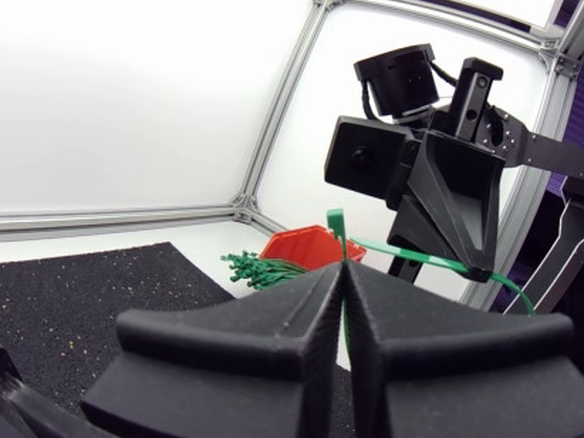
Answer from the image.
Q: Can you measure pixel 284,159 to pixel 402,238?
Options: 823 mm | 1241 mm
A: 823 mm
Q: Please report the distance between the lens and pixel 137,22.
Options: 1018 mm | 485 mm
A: 485 mm
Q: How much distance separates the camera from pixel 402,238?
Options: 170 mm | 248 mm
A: 170 mm
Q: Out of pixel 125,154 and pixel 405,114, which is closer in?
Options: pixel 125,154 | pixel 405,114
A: pixel 405,114
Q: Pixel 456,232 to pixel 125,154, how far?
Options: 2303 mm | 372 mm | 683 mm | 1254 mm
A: 683 mm
